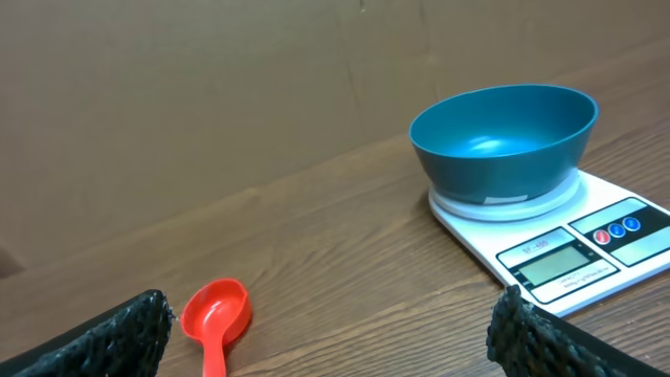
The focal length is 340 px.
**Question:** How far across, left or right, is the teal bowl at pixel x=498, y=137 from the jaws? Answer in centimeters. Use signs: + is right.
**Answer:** 19.2

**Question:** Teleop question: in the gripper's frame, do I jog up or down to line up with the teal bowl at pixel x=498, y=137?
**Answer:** down

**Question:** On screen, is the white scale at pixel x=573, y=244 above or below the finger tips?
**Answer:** above

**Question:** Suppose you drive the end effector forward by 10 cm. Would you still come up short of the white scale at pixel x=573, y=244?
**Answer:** yes

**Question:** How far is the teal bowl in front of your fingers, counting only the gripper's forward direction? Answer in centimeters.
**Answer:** 31.7

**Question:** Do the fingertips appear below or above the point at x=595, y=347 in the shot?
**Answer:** above

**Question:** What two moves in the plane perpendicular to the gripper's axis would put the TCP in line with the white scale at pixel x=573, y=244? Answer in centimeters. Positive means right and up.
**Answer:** [19.6, -9.1]

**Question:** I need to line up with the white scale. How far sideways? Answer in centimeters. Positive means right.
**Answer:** 19.6

